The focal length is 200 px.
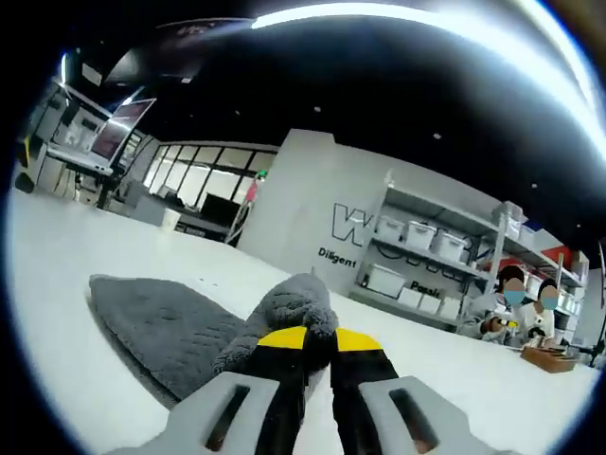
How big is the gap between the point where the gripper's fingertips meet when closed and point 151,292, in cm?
21.2

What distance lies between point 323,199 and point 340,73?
1.68 meters

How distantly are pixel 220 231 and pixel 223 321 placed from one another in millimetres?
2671

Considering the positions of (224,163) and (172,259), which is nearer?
(172,259)

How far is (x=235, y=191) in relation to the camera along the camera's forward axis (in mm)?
3778

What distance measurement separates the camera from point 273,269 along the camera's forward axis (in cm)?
89.8

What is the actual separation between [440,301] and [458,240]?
0.73 metres

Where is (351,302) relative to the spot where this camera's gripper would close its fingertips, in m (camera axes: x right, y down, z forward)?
(0.142, 0.213, 0.656)

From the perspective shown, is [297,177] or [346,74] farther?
[297,177]

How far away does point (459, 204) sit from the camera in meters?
2.27

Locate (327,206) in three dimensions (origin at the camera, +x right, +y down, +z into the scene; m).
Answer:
(0.176, -0.426, 2.719)

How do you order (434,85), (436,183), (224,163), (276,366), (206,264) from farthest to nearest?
(224,163) → (436,183) → (434,85) → (206,264) → (276,366)

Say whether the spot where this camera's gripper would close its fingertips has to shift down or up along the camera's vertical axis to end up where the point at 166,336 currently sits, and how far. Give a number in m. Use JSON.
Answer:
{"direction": "down", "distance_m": 0.037}

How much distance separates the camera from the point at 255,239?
276.7 cm

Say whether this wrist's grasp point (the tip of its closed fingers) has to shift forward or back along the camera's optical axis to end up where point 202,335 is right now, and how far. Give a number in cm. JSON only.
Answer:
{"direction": "forward", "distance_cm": 3.6}

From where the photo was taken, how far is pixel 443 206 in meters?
1.78

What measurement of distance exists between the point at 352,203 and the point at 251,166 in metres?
2.35

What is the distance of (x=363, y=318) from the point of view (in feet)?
1.87

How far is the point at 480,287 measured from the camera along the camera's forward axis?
1939 mm

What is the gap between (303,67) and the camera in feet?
5.25

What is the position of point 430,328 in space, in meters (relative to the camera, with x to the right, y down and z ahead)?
(0.503, 0.395, 0.700)

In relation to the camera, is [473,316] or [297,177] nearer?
[473,316]

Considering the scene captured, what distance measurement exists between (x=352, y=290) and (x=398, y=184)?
5.275 ft

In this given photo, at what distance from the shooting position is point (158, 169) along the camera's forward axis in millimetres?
4788

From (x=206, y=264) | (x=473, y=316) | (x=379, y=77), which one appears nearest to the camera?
(x=206, y=264)

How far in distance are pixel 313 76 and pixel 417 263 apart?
8.449 feet

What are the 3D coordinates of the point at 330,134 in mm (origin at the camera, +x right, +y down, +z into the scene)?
(253, -1568, 2757)
